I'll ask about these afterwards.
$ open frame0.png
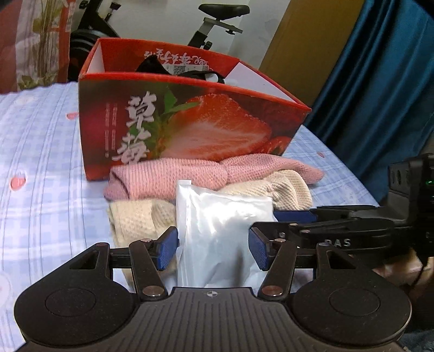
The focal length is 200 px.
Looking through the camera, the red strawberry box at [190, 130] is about 21 cm away.
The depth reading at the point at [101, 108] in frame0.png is 15 cm.
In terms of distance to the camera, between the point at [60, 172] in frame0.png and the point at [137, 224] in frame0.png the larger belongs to the point at [60, 172] in frame0.png.
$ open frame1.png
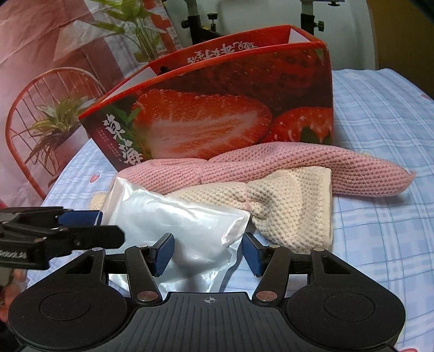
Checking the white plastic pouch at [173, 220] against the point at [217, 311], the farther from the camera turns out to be the white plastic pouch at [173, 220].
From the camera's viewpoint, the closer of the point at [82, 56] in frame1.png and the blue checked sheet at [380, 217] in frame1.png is the blue checked sheet at [380, 217] in frame1.png.
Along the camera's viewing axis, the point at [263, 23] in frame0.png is 77 cm out.
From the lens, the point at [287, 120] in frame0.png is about 27 cm away.
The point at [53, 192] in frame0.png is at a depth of 18 cm.
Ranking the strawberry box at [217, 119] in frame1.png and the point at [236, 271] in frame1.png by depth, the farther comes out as the strawberry box at [217, 119] in frame1.png.
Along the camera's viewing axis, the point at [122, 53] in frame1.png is 62 cm out.
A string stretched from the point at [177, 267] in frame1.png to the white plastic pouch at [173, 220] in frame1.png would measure 4 cm.
